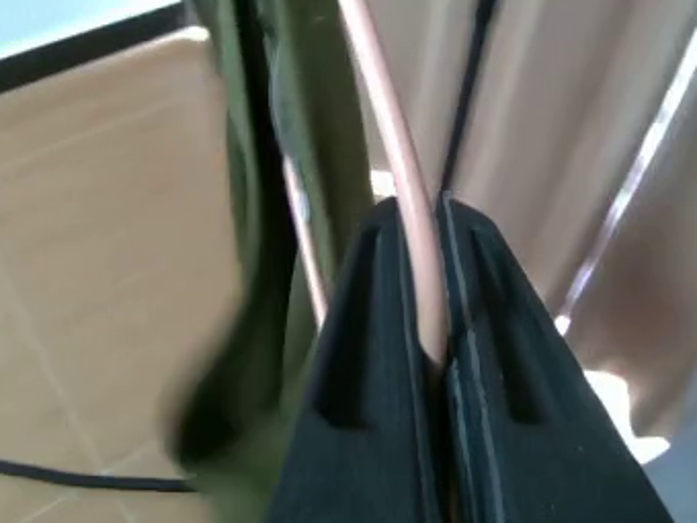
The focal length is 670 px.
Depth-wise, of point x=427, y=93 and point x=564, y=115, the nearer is point x=564, y=115.
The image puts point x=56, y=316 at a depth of 133 cm.
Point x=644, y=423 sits 118 cm from the camera.
